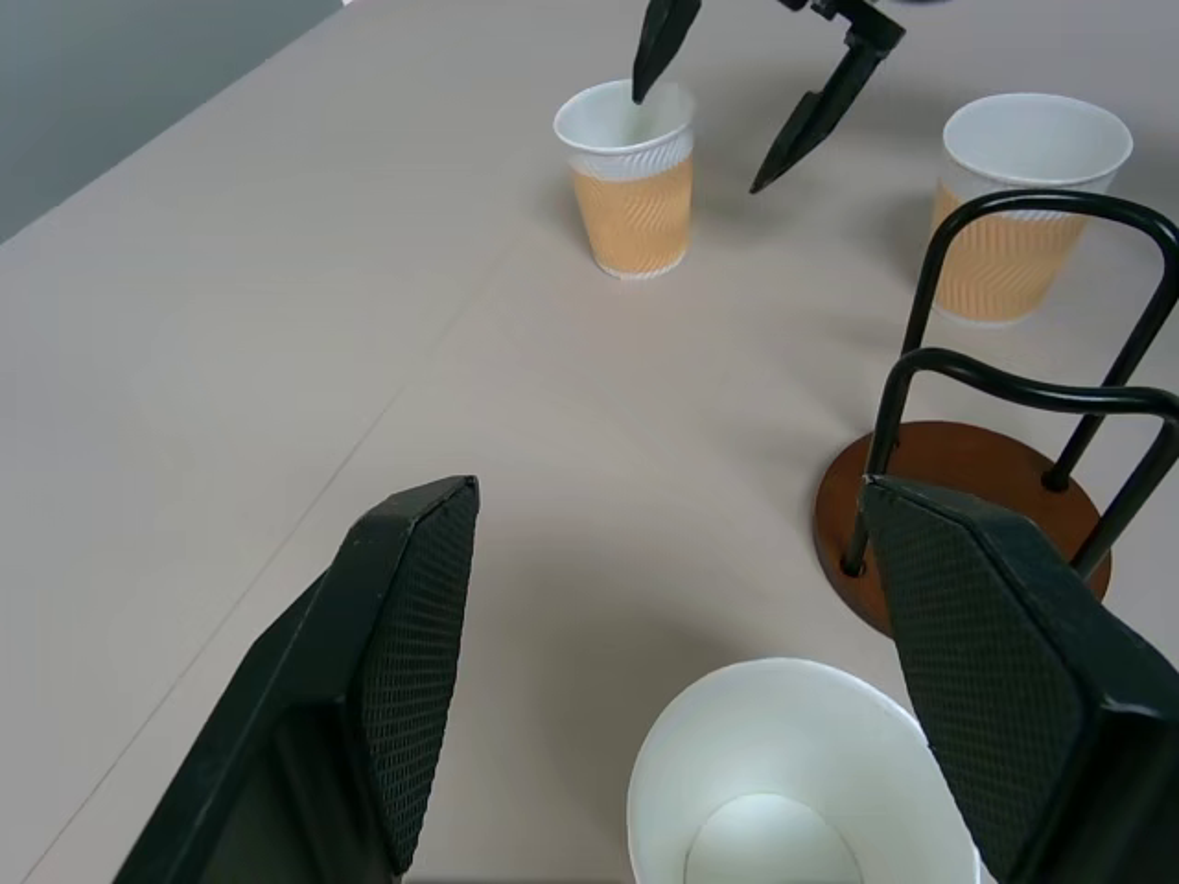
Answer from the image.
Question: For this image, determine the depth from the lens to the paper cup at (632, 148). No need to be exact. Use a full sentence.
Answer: The distance between the lens and the paper cup at (632, 148) is 13 in.

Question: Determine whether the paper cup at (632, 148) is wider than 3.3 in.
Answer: no

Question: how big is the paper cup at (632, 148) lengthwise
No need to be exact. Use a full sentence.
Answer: Taking its longest dimension, the paper cup at (632, 148) measures about 4 in.

